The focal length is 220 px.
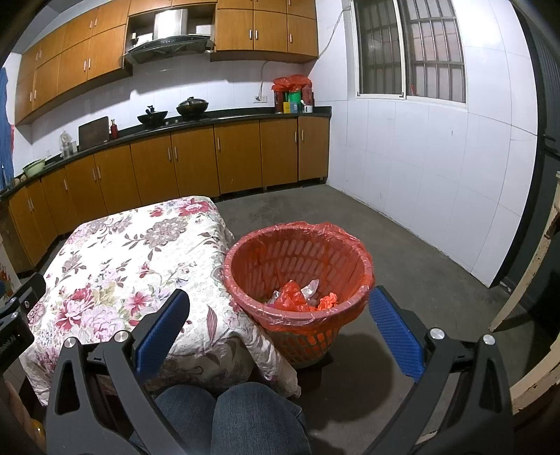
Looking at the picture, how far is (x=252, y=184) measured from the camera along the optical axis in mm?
2004

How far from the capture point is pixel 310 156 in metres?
2.108

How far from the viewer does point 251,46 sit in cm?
151.6

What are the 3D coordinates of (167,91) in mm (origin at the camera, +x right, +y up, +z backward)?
(-1172, 1420, -1698)

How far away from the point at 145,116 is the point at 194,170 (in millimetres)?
739

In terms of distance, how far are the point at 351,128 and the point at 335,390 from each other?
195.1cm

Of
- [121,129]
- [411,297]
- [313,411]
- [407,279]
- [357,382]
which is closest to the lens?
[313,411]

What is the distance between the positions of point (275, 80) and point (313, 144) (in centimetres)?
93.8

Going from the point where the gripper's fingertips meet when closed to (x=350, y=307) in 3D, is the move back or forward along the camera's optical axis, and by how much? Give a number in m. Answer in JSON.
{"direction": "forward", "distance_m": 0.114}

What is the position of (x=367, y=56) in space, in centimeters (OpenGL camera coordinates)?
(84.6, 163.9, -145.0)

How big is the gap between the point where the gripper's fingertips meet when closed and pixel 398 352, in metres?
0.079

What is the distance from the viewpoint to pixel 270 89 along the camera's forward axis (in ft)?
6.998

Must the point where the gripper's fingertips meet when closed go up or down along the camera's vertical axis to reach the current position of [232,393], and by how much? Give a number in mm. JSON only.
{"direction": "down", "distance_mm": 161}

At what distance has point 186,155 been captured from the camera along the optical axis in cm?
162.7

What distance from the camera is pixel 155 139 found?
1.453 metres

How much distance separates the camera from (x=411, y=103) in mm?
1124

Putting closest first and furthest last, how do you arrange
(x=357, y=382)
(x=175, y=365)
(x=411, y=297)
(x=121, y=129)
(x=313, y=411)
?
(x=175, y=365)
(x=313, y=411)
(x=357, y=382)
(x=411, y=297)
(x=121, y=129)

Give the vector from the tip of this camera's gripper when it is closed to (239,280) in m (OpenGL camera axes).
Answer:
(-0.064, -0.047, -0.198)

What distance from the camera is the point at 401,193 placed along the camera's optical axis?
145.2 cm

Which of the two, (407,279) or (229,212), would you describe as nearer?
(407,279)

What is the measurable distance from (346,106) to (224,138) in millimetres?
1170

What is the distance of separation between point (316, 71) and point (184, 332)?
101.72 inches

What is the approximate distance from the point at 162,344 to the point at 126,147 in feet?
6.285

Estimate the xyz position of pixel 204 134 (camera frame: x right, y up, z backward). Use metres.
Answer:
(-0.633, 0.782, -1.615)

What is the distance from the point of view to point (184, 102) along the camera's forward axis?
1579mm

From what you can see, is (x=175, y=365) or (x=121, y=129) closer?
(x=175, y=365)

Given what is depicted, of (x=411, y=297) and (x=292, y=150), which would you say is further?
(x=292, y=150)
